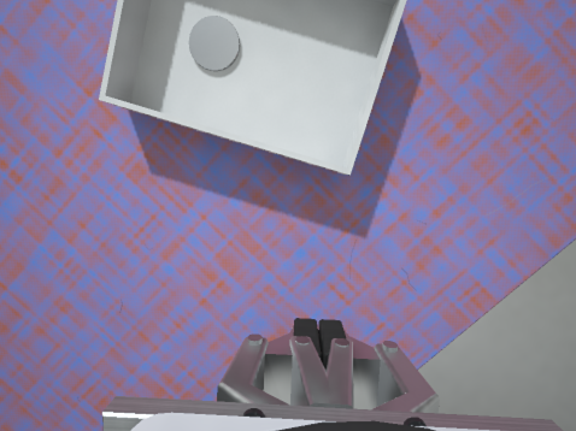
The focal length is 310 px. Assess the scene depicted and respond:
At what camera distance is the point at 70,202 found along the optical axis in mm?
162

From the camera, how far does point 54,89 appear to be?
155mm

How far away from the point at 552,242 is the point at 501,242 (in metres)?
0.02

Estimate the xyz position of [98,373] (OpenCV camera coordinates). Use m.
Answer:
(-0.105, 0.088, 0.175)

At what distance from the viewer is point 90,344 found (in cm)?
17.3

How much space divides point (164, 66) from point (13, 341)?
171 millimetres

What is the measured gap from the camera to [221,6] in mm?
142

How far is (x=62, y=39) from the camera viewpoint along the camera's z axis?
0.496 feet

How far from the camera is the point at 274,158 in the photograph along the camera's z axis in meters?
0.15

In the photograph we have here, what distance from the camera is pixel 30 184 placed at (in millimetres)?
162

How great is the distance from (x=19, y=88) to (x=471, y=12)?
215mm

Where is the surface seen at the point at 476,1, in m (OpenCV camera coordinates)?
(0.083, -0.094, 0.138)

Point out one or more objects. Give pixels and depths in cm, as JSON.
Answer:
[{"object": "coin", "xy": [215, 43], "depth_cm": 14.2}, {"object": "tray", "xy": [281, 28], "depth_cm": 14.1}]

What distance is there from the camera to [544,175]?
14.6 centimetres

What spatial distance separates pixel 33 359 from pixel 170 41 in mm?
186
